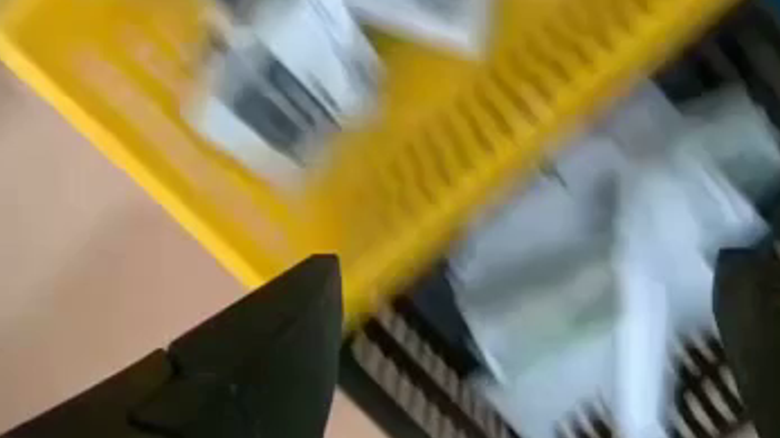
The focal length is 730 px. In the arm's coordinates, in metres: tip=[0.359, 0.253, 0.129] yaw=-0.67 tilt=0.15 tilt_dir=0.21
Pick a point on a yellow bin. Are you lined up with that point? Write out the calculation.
Yellow bin: pixel (473, 122)
Spot straight below the gripper: (459, 135)
Offset right in the image ≈ 0.005 m
Offset up in the image ≈ 0.002 m
Image right, in the arm's axes = (cos(yaw), sin(yaw)) = (cos(-0.67), sin(-0.67)) = (0.784, -0.621)
Image up, in the arm's axes = (-sin(yaw), cos(yaw)) = (0.621, 0.784)
Move = offset right * image right + offset up * image up = 0.005 * (0.784, -0.621) + 0.002 * (0.621, 0.784) = (0.005, -0.002) m
New position = tip + move = (0.359, 0.253) + (0.005, -0.002) = (0.364, 0.251) m
Distance to move = sqrt(0.005^2 + (-0.002)^2) = 0.005 m
Lined up (within 0.02 m)? 0.005 < 0.02, so yes
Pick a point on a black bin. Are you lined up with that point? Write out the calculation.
Black bin: pixel (632, 277)
Spot straight below the gripper: (459, 135)
Offset right in the image ≈ 0.051 m
Offset up in the image ≈ -0.044 m
Image right, in the arm's axes = (cos(yaw), sin(yaw)) = (cos(-0.67), sin(-0.67)) = (0.784, -0.621)
Image up, in the arm's axes = (-sin(yaw), cos(yaw)) = (0.621, 0.784)
Move = offset right * image right + offset up * image up = 0.051 * (0.784, -0.621) + (-0.044) * (0.621, 0.784) = (0.013, -0.066) m
New position = tip + move = (0.359, 0.253) + (0.013, -0.066) = (0.372, 0.187) m
Distance to move = sqrt(0.013^2 + (-0.066)^2) = 0.067 m
Lined up (within 0.02 m)? 0.067 >= 0.02, so no
